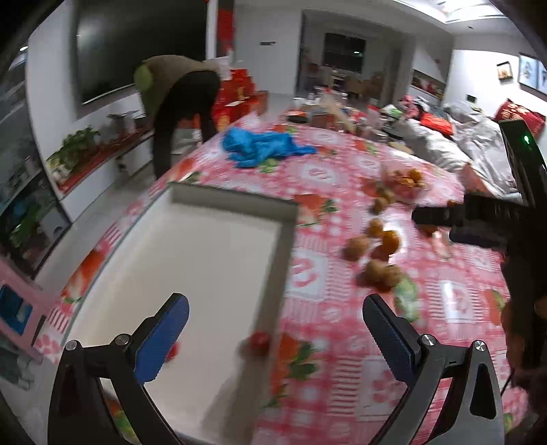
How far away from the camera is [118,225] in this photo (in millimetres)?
237

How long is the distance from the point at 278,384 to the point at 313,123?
0.920 metres

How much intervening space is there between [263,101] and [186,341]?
3047 mm

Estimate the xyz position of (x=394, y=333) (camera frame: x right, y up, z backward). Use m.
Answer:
(0.049, -0.041, -0.070)

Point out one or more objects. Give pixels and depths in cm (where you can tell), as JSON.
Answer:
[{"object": "person", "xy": [178, 103]}, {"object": "white tray", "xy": [289, 236]}, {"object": "blue crumpled bag", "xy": [263, 149], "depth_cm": 42.6}, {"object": "pink patterned worktop", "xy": [342, 192], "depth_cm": 37.9}]

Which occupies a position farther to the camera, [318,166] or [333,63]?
[333,63]

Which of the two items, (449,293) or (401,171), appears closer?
(449,293)

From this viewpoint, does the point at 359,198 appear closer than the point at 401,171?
Yes

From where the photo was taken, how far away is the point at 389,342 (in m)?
0.072

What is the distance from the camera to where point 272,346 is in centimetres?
17.0

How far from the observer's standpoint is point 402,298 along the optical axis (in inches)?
8.94

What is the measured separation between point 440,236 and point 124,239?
0.519 m

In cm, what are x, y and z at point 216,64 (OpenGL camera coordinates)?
(-63.8, 183.3, -168.2)

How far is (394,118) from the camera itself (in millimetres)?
1898

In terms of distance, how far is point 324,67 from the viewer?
392.5 cm

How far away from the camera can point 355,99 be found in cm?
390.7

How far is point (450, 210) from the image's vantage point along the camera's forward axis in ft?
0.372

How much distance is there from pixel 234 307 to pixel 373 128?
2.887 feet
